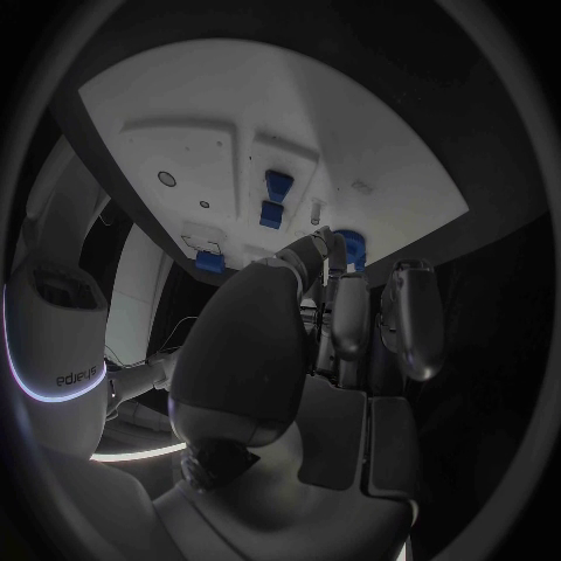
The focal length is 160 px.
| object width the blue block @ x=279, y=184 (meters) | 0.018 |
